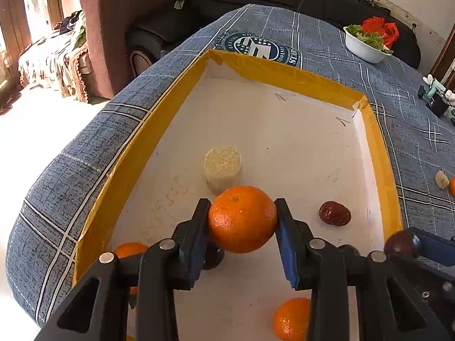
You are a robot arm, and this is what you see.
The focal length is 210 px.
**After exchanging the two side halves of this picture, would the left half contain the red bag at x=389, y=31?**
yes

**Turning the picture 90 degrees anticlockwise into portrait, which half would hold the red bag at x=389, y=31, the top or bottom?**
top

